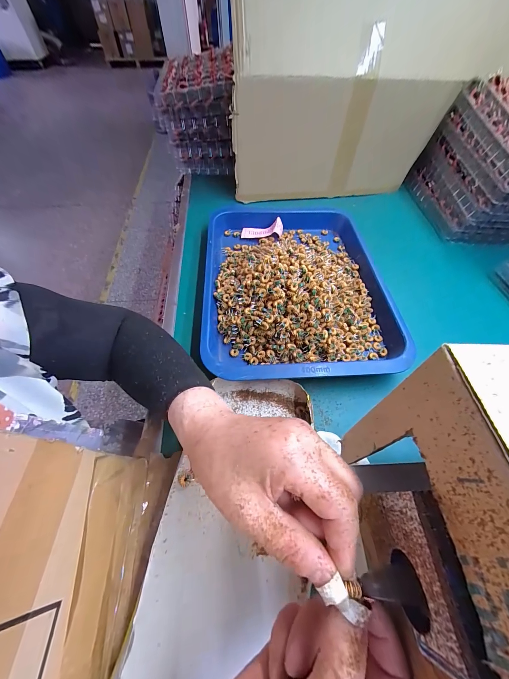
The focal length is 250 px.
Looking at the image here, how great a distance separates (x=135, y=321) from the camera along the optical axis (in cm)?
30.9

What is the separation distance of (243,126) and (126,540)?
0.614 m

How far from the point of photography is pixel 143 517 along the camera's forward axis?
0.257 meters

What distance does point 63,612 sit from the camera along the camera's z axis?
0.174m

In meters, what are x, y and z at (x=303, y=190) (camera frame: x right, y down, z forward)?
(0.120, -0.365, 0.623)

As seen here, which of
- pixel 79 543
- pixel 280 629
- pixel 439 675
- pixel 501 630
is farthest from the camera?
pixel 79 543

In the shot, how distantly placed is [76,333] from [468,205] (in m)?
0.710

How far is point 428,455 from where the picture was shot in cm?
13.5

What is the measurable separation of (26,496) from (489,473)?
0.814 feet

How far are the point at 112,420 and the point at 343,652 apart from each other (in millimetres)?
377

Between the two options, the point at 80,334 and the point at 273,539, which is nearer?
the point at 273,539

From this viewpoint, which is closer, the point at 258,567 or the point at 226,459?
the point at 226,459

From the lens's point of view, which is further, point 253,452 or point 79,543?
point 79,543

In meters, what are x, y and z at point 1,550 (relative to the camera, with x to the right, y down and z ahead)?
(-0.142, 0.118, 0.142)

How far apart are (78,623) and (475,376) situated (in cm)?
30.3

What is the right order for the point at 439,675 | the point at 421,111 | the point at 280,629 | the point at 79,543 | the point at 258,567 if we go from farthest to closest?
the point at 421,111 > the point at 258,567 > the point at 79,543 > the point at 280,629 > the point at 439,675

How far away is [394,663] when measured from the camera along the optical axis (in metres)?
0.135

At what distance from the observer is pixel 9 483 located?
0.152m

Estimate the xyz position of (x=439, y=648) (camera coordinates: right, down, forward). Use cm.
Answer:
(8.4, 14.1, 11.6)

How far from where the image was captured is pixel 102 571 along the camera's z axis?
209 millimetres

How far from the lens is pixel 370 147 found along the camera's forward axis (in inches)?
23.16

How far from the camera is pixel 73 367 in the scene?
11.42 inches

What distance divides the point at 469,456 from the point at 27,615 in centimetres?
26.0
